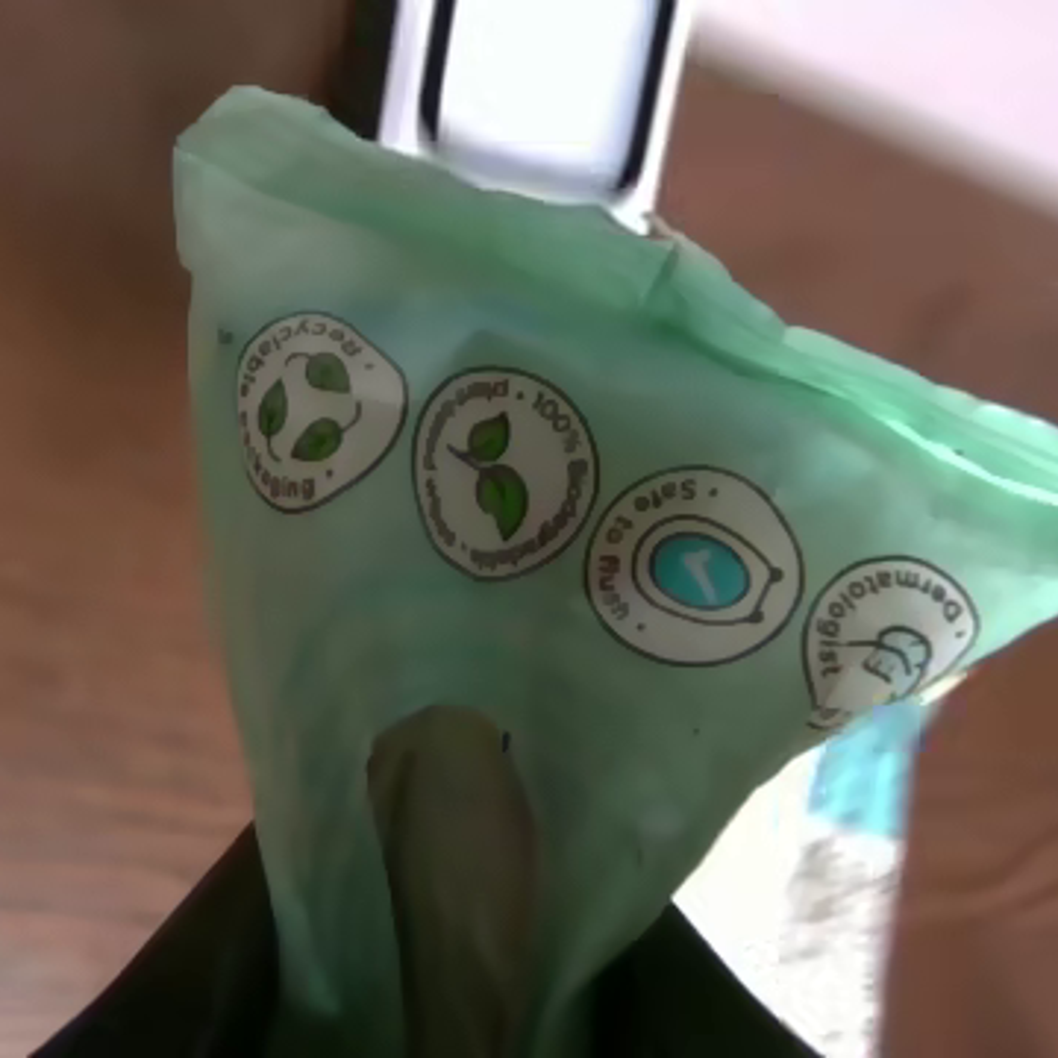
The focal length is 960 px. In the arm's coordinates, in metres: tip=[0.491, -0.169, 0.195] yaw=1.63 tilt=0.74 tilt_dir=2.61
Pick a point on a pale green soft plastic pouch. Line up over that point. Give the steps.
Pale green soft plastic pouch: pixel (609, 592)
Going straight down, the gripper lands at: (400, 868)
Error right in the picture: about 0.007 m
Error up in the picture: about 0.027 m
Picture right, in the arm's axes = (cos(yaw), sin(yaw)) = (cos(1.63), sin(1.63)) = (-0.059, 0.998)
Picture up, in the arm's axes = (-sin(yaw), cos(yaw)) = (-0.998, -0.059)
Move = error right * picture right + error up * picture up = 0.007 * (-0.059, 0.998) + 0.027 * (-0.998, -0.059) = (-0.027, 0.005) m
Target = tip + move = (0.491, -0.169) + (-0.027, 0.005) = (0.464, -0.164) m
Length of the move = sqrt((-0.027)^2 + 0.005^2) = 0.027 m
Lined up to begin with (within 0.02 m)? 0.027 >= 0.02, so no
